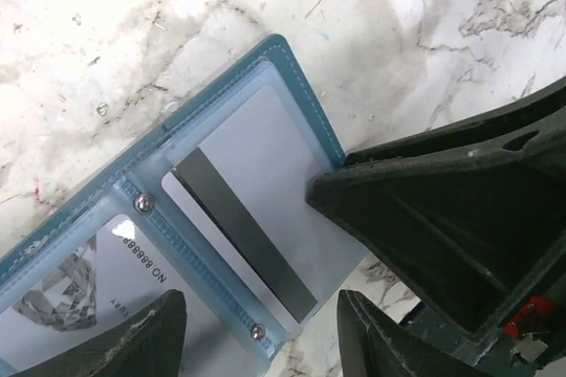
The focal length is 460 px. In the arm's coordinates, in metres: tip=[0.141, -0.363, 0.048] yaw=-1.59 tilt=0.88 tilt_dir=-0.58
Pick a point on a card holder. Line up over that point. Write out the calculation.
Card holder: pixel (193, 221)
Where the gripper would land: (220, 280)
Error right in the picture ≈ -0.010 m
Error up in the picture ≈ 0.023 m
Picture right, in the arm's axes = (cos(yaw), sin(yaw)) = (cos(-1.59), sin(-1.59)) = (-0.019, -1.000)
Picture up, in the arm's axes = (-sin(yaw), cos(yaw)) = (1.000, -0.019)
Move = error right × picture right + error up × picture up = -0.010 × (-0.019, -1.000) + 0.023 × (1.000, -0.019) = (0.023, 0.010) m
Target = tip + move = (0.141, -0.363) + (0.023, 0.010) = (0.164, -0.353) m
Distance to move = √(0.023² + 0.010²) = 0.025 m
Lined up before moving (within 0.02 m)? 0.025 ≥ 0.02, so no
